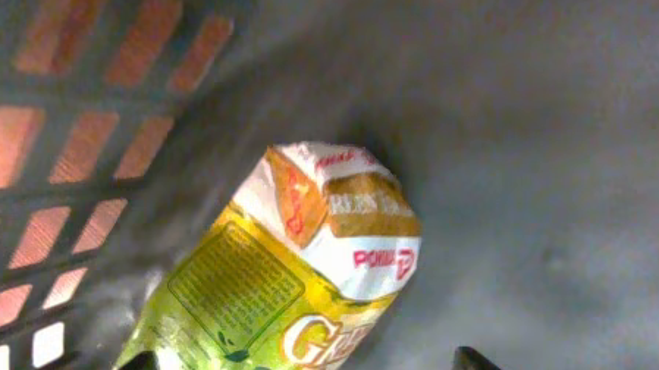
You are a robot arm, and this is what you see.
Q1. Would you say the point at (435, 336) is behind the point at (297, 245), depth-wise, from the camera's view? Return a boolean.
A1. true

Q2. Check whether the distance from the camera to the point at (223, 263) exceeds 20 centimetres. Return a boolean.
A2. false

Q3. What's the depth to the point at (68, 329)? [centimetres] Round it. Write numbers in words.
A3. nineteen centimetres

Q4. Distance, the point at (297, 245) to the point at (77, 229)? [centimetres] Round it. Write numbers in words.
A4. eight centimetres

Q5. Which of these two is further from the camera: the point at (77, 229), the point at (284, 356)?
A5. the point at (77, 229)

Q6. The point at (303, 219) closer than 20 centimetres to the lens? Return a boolean.
A6. true

Q7. If you stretched a string from the point at (303, 219) straight to the point at (284, 356), how long would it be? [centimetres] Round it. Write numbers in words.
A7. four centimetres

